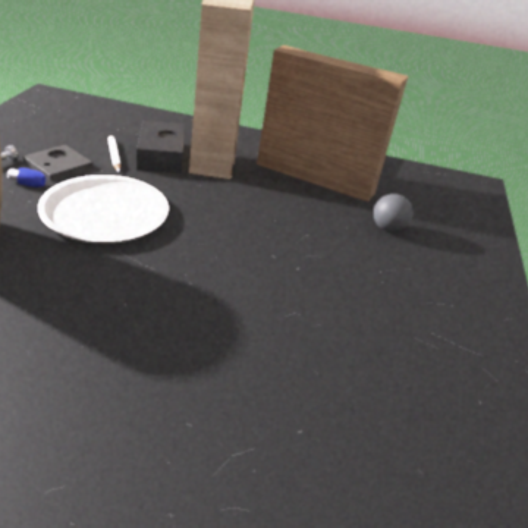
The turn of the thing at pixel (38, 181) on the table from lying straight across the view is 9°.
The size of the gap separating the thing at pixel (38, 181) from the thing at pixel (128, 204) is 1.9 centimetres.
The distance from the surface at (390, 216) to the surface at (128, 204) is 29.4 centimetres.
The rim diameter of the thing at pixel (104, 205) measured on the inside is 12.9 centimetres.
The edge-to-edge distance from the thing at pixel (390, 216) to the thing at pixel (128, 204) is 23.4 centimetres.
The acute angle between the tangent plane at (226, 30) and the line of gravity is 0°.
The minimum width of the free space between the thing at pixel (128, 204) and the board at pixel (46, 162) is 2.8 centimetres.
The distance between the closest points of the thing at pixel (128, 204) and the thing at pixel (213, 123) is 7.6 centimetres.
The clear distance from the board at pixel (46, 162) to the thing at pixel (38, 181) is 1.0 centimetres.
